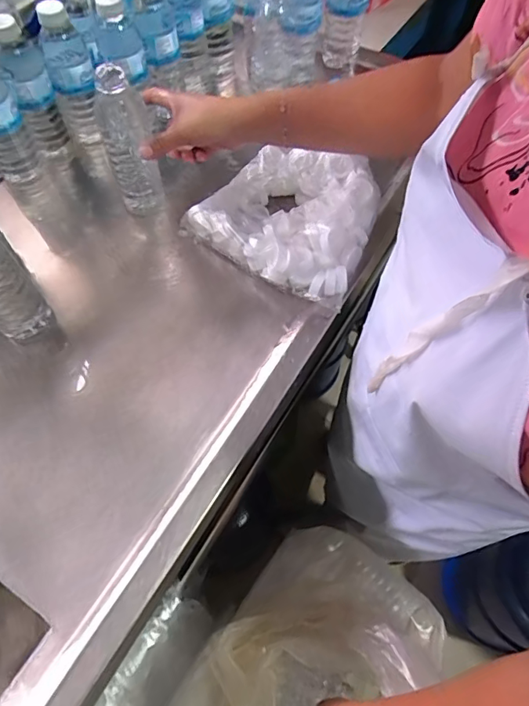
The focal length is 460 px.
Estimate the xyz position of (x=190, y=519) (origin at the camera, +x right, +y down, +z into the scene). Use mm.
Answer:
(-70, 156, 436)

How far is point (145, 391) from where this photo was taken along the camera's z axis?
49.7cm

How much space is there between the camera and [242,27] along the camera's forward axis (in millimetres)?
723

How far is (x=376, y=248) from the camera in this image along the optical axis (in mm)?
595

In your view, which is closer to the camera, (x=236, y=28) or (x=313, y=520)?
(x=236, y=28)

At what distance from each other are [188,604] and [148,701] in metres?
0.125

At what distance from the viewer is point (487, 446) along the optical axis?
269mm

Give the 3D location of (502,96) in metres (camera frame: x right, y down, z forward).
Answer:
(0.138, -0.149, 0.268)

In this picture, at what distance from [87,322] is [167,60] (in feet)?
1.262

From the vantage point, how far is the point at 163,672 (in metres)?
0.657

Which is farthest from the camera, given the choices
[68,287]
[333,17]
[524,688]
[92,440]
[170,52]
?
[333,17]

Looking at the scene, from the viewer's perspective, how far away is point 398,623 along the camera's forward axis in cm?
57.0

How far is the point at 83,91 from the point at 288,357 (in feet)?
1.445

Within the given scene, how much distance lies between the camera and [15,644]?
69.8cm

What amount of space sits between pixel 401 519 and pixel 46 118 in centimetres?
67.0

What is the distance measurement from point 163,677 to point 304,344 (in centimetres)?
52.4

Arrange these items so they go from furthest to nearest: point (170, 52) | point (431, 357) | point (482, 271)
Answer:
point (170, 52)
point (431, 357)
point (482, 271)

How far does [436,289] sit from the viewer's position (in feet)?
0.990

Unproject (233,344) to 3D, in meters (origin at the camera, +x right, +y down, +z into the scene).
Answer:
(-0.035, -0.010, 0.527)

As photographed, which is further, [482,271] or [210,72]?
[210,72]

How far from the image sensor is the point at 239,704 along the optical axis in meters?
0.520

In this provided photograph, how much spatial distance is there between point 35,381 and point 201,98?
0.357 meters

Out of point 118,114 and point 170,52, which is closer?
point 118,114
